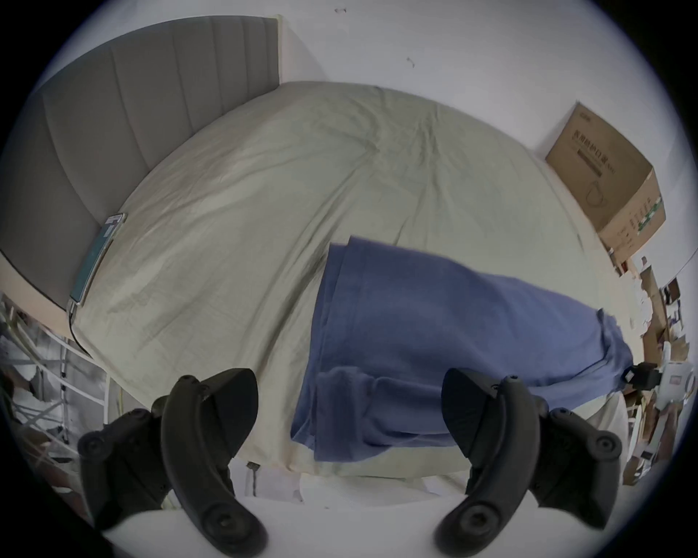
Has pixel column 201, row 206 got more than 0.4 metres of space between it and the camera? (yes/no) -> No
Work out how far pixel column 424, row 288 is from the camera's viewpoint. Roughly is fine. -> Maybe 0.15 metres.
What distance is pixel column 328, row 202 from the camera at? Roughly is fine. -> Maybe 0.22 metres.
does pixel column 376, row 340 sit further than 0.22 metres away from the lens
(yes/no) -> No
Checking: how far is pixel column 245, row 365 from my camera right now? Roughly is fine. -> 0.13 metres, roughly.
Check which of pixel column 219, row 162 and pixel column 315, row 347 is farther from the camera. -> Pixel column 219, row 162 sits farther back.
